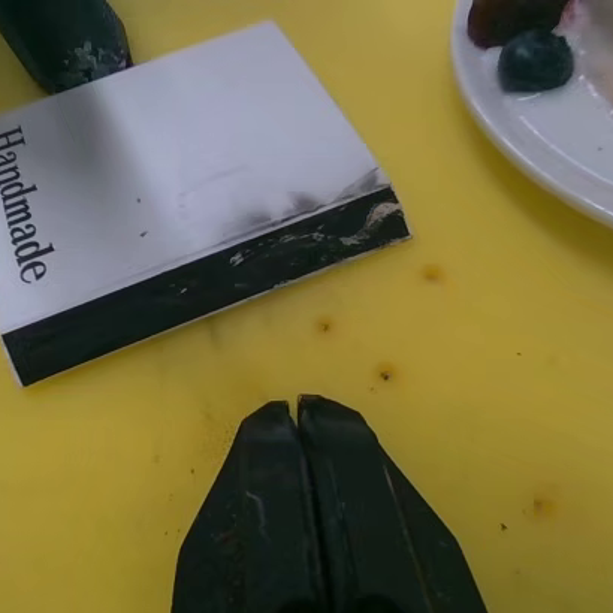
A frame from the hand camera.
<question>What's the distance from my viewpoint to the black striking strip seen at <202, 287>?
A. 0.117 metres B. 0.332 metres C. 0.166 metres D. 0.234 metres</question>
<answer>A</answer>
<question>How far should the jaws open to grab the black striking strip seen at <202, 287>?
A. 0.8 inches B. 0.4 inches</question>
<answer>B</answer>
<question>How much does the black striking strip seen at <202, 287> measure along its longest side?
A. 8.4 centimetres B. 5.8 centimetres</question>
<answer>A</answer>
